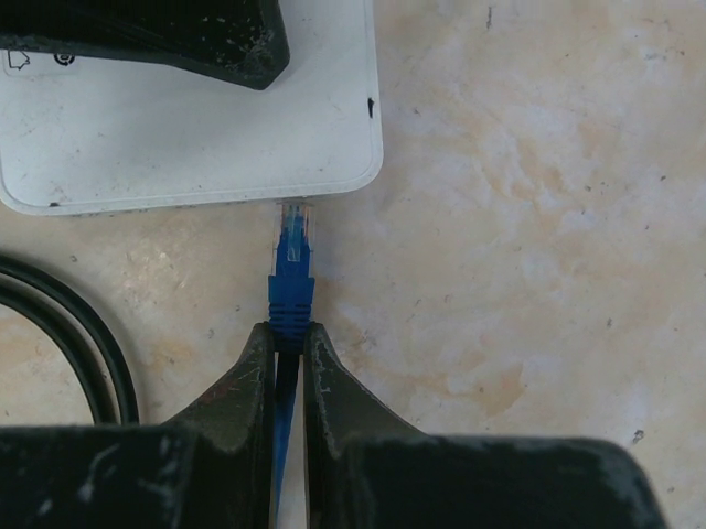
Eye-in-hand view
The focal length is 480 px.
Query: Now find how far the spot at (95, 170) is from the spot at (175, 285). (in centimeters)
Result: 4.3
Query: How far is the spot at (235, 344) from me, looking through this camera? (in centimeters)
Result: 15.0
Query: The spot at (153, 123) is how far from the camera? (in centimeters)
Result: 12.0
